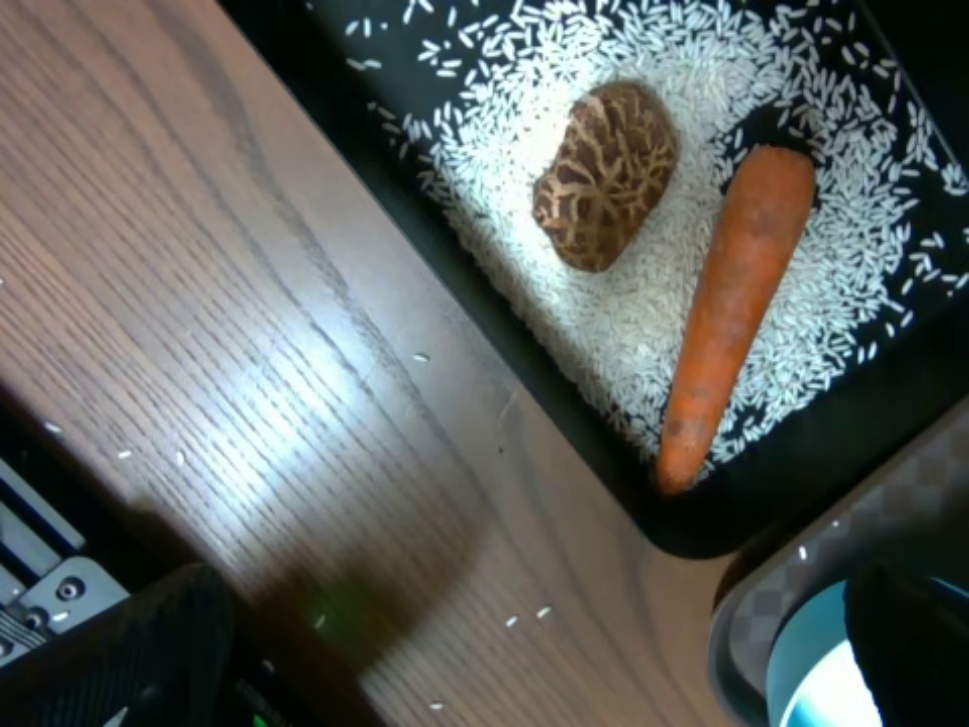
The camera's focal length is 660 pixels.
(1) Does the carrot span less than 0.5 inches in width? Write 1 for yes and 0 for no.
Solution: 0
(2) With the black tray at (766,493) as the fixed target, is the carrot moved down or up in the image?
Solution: Down
